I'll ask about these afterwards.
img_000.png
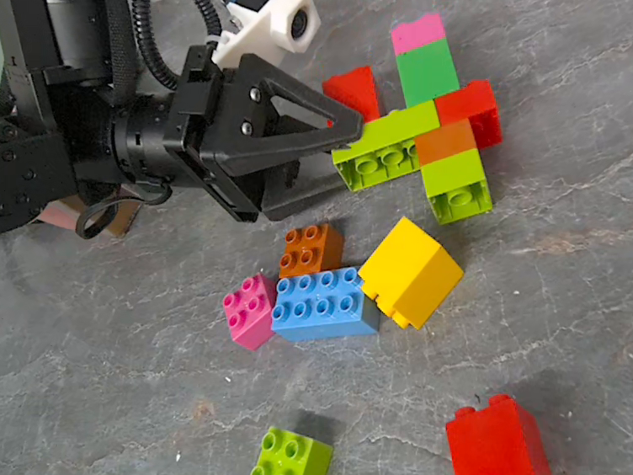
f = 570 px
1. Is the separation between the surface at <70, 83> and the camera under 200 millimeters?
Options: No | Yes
No
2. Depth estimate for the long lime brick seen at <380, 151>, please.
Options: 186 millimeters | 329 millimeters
329 millimeters
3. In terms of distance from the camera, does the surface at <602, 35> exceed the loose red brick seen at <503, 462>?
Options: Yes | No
Yes
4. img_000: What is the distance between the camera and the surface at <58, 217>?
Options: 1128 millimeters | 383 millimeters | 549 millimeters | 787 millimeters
549 millimeters
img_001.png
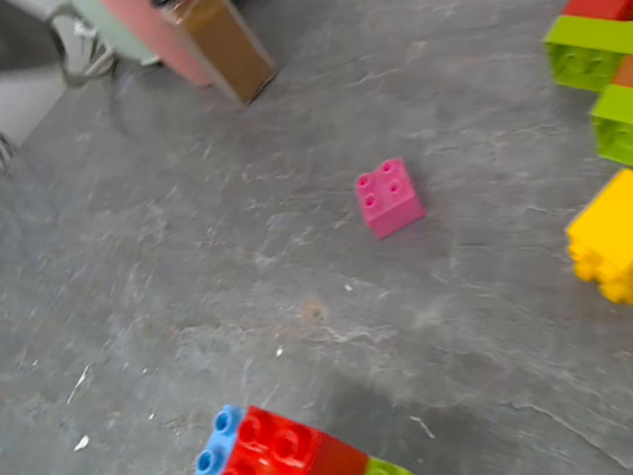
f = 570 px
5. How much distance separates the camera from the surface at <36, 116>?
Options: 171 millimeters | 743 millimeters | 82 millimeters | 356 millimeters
743 millimeters
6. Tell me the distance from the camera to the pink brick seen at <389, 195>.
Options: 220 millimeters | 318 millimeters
318 millimeters
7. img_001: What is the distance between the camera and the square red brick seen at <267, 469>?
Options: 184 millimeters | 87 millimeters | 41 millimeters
184 millimeters
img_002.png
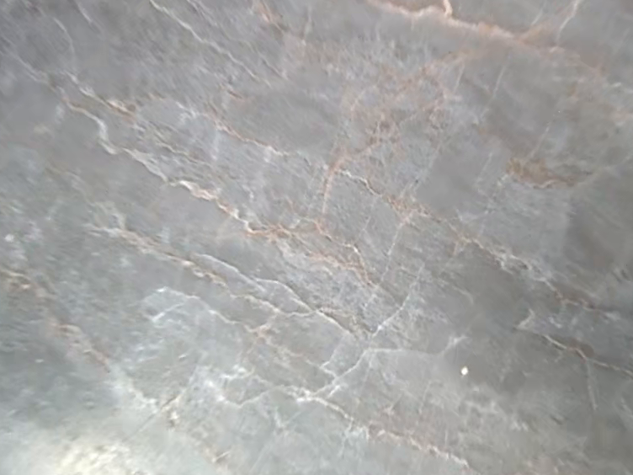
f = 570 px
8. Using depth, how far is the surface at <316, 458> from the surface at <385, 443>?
21 millimeters
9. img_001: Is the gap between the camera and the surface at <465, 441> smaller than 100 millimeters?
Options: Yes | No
No
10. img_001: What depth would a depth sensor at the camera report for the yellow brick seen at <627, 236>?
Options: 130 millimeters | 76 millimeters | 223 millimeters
223 millimeters
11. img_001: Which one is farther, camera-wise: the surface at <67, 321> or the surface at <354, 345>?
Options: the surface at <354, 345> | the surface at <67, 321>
the surface at <67, 321>
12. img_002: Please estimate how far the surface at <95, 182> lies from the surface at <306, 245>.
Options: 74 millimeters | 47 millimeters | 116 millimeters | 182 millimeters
74 millimeters
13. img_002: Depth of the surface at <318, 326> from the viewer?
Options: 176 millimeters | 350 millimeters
176 millimeters
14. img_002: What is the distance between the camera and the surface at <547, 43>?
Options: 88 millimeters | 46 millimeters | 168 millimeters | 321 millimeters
168 millimeters
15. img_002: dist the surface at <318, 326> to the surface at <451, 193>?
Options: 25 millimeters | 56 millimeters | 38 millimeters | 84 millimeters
56 millimeters
